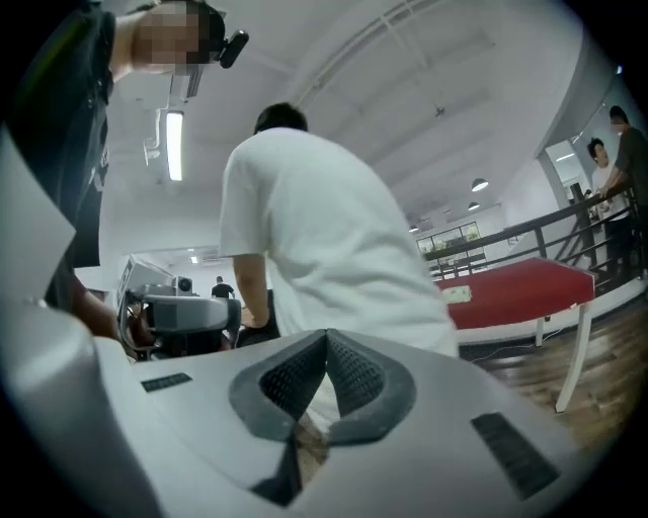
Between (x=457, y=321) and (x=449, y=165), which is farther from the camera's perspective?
(x=449, y=165)

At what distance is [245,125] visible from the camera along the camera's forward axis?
1880mm

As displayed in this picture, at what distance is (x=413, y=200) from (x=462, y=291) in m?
6.494

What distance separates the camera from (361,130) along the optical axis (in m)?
2.588

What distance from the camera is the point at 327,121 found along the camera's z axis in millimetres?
2292

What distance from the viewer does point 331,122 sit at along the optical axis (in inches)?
91.55

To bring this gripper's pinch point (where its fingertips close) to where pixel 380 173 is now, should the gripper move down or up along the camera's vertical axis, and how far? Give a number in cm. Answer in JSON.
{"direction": "up", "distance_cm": 253.3}

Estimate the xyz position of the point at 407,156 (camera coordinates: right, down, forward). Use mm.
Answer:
(2287, -2731, 3496)

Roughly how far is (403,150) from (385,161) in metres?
0.578

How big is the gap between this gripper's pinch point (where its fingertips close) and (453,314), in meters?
0.846

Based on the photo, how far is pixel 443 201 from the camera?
18.494 feet

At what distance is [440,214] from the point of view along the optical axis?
229.41 inches

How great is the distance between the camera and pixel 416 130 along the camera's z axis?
2.588 meters

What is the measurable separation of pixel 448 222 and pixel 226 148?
322.77 inches

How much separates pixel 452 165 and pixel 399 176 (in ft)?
6.072

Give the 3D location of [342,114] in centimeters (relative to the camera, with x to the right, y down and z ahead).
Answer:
(31.8, -254.0, 217.9)

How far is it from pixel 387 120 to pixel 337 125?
41.36 inches

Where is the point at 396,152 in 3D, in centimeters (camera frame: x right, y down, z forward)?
(186.9, -268.8, 334.5)

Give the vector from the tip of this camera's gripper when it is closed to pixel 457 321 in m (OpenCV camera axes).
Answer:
(0.652, 0.275, 0.464)

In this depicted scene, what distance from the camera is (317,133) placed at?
8.225ft

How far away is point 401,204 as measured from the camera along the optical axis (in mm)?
6274

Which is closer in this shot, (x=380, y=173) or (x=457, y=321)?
(x=457, y=321)

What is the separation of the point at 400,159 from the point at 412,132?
986mm
